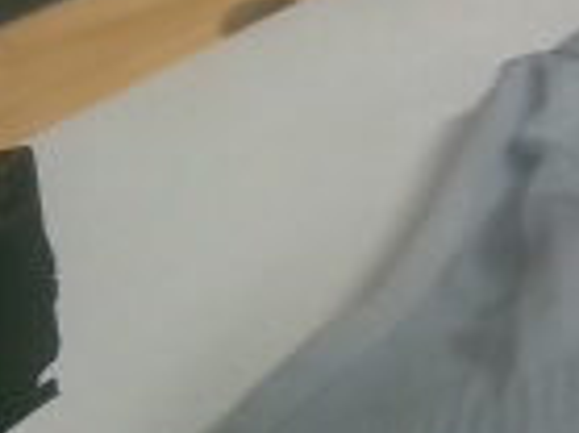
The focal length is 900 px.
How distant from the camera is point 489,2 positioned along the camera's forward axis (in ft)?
1.385

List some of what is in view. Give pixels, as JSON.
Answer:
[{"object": "garment", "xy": [572, 405]}]

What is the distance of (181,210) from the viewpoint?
34.7cm

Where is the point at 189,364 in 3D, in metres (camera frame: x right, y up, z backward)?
(-0.031, -0.048, -0.305)

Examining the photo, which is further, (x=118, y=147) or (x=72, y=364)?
(x=118, y=147)

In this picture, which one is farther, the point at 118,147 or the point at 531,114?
the point at 118,147

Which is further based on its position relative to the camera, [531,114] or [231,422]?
[531,114]

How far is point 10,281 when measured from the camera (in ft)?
0.276

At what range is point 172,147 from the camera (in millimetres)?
366

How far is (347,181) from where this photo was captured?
1.158 feet

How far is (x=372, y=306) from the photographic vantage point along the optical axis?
297 mm

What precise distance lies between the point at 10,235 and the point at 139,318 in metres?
0.237

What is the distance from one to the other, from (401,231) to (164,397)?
103 mm

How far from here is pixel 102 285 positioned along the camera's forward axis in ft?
1.070

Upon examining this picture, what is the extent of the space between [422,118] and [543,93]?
5.8 centimetres

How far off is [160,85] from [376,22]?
0.103 metres

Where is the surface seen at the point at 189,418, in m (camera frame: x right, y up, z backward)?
(-0.030, -0.063, -0.293)

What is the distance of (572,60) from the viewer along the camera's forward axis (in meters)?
0.341
